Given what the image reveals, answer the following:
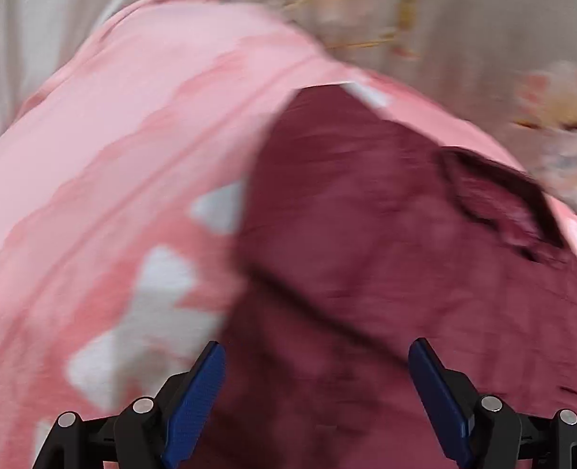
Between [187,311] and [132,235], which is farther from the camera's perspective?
[132,235]

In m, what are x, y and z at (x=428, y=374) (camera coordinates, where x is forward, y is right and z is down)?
(0.080, 0.045, 0.045)

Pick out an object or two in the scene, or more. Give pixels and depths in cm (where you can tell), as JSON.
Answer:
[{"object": "shirt", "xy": [388, 283]}, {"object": "pink sheet", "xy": [103, 165], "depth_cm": 21.8}]

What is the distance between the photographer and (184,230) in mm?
197

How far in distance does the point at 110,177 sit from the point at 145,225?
67mm

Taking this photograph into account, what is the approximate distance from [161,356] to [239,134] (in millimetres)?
223

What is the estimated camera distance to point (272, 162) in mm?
200

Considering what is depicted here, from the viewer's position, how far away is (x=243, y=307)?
0.167m

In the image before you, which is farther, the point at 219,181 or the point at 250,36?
the point at 250,36

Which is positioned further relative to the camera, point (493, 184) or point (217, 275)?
point (493, 184)

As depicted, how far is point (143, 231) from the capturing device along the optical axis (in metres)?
0.187

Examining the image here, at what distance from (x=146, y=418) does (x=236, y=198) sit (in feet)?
0.610

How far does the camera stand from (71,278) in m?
0.150

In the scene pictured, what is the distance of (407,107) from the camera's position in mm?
448

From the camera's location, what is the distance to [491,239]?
28.6cm

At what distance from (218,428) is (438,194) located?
30.4cm

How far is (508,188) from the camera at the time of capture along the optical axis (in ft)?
1.153

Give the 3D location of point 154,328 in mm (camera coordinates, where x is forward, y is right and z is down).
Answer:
(148, -77, 50)
